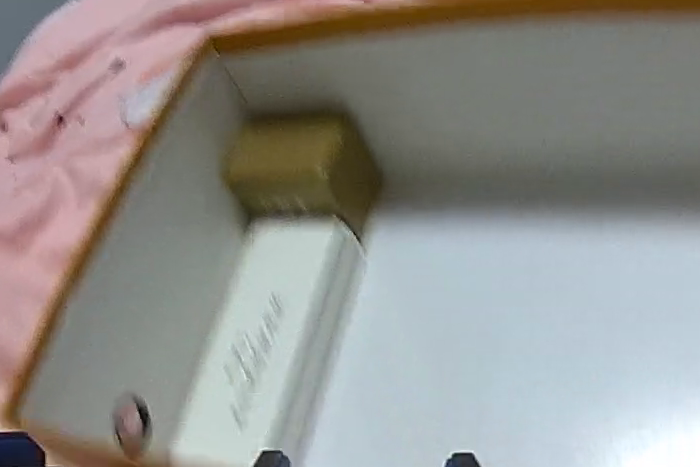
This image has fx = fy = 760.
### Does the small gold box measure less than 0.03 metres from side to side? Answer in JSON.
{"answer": false}

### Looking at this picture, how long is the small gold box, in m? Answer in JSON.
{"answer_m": 0.075}

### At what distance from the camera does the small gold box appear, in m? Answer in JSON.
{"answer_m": 0.339}

